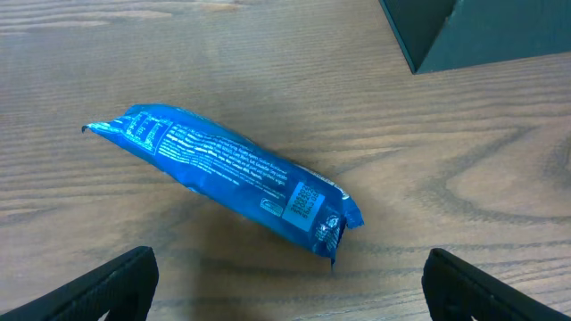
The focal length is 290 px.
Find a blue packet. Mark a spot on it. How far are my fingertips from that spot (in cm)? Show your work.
Where the fingertips would meet: at (285, 263), depth ≈ 9.5 cm
Blue packet: at (280, 194), depth ≈ 16.6 cm
Forward = object depth − fingertip depth = 16.6 − 9.5 = 7.1 cm
Right of the fingertips ≈ -0.3 cm
Down from the fingertips ≈ -1.5 cm
Distance = √(forward² + right² + down²) = √(7.1² + (-0.3)² + (-1.5)²) = 7.3 cm
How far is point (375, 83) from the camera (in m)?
0.247
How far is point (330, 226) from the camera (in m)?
0.157
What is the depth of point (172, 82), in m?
0.247
